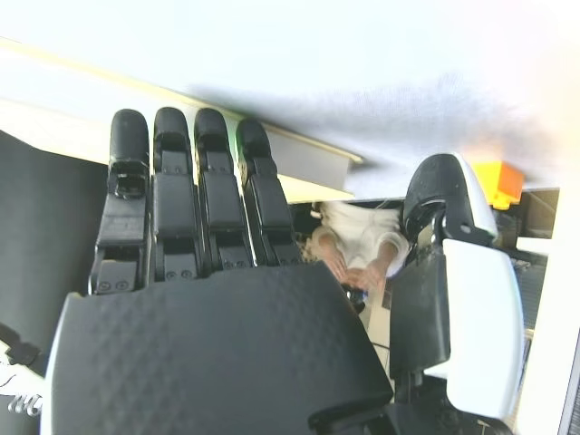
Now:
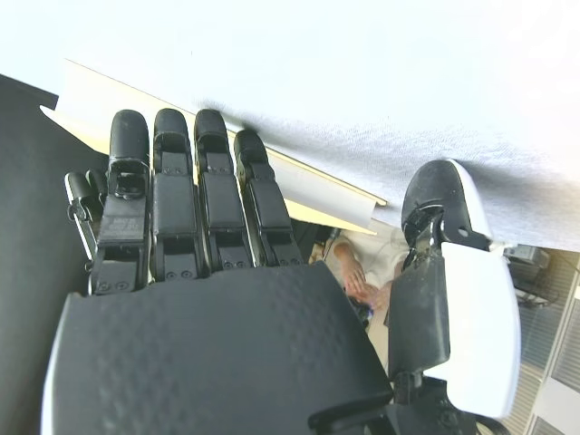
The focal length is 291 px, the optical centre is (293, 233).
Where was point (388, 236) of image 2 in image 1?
[367, 221]
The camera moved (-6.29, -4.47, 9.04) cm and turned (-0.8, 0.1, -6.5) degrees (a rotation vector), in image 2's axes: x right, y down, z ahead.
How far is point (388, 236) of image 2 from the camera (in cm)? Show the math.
Same point in image 1: (367, 221)
Lens distortion: small
Corrected for the turn = (367, 221) rotated by (0.8, -0.1, 6.5) degrees = (368, 225)
Shift in x = 368 - 388 = -20 px
Pixels from centre = 368 - 293 = 75 px
Depth = (focal length * move right - pixels from centre * move ahead) / shift = (291 * (-6.29) - 75 * 9.04) / (-20) = (-1830.39 - 678) / (-20) = -2508.39 / (-20) = 125.4 cm
